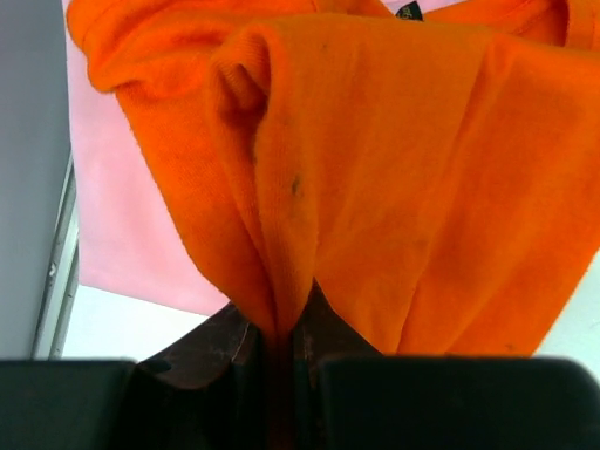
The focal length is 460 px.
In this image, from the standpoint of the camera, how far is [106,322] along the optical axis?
34.3 cm

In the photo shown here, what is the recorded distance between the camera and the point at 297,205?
0.334ft

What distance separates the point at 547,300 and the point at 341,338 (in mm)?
178

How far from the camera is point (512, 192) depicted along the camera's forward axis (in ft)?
0.67

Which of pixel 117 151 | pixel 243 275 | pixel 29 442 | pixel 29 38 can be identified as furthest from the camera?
pixel 29 38

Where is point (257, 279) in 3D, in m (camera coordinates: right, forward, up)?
(-0.010, 0.103, -0.012)

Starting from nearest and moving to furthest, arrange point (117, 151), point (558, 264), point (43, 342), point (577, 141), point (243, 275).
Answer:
point (243, 275)
point (577, 141)
point (558, 264)
point (117, 151)
point (43, 342)

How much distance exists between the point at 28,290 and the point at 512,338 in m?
0.36

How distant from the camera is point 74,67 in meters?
0.24

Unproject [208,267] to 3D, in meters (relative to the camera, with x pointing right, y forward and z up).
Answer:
(-0.021, 0.103, -0.010)

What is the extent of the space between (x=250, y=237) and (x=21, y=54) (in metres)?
0.28

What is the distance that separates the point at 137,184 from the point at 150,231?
0.03 meters

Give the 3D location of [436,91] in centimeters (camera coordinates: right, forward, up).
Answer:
(5.0, 16.7, 4.9)

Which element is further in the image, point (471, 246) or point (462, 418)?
point (471, 246)

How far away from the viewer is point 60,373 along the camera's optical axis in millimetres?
34

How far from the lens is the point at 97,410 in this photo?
0.03 meters

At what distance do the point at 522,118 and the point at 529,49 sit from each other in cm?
2.8

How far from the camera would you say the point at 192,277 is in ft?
0.90

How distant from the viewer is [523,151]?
0.648 feet

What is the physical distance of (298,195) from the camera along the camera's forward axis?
0.10 m

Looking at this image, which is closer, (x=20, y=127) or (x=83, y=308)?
(x=20, y=127)

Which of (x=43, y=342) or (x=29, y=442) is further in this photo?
(x=43, y=342)

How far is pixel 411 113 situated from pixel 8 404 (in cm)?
15.3
